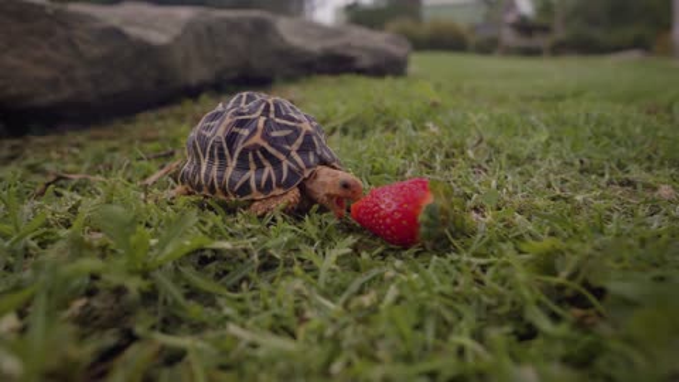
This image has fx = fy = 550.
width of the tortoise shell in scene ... 5 centimeters
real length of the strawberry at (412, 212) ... 4 centimeters
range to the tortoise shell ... 23 centimeters
